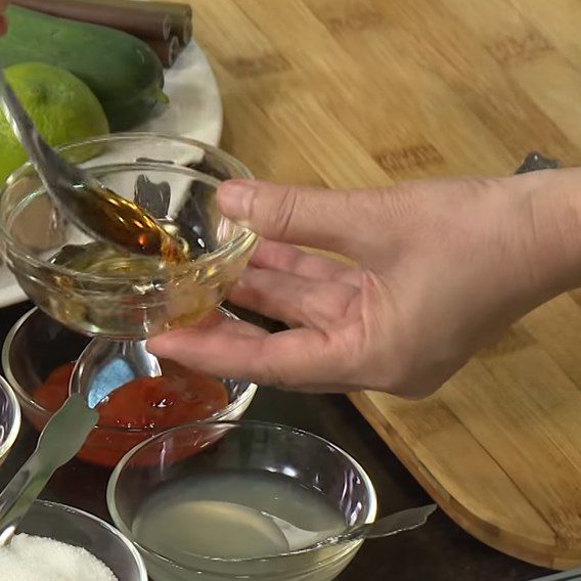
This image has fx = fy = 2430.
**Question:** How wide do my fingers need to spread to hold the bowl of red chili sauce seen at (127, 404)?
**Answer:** approximately 9.0 cm

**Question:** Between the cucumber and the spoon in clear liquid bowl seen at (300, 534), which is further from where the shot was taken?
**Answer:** the cucumber

